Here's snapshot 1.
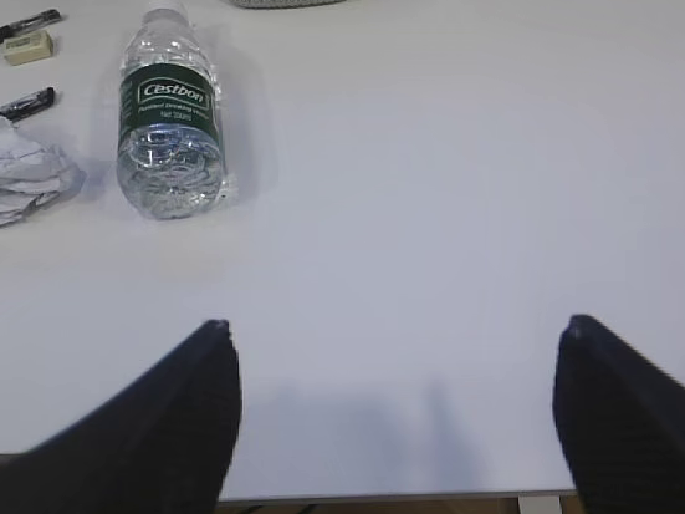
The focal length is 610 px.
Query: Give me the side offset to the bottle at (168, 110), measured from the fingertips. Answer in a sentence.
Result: Measured left/right from the fingertips, the bottle at (168, 110) sits 13.1 cm left.
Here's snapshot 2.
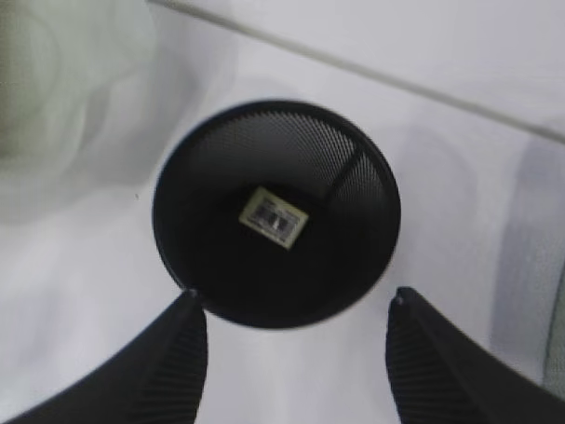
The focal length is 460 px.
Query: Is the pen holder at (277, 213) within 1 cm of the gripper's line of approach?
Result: nope
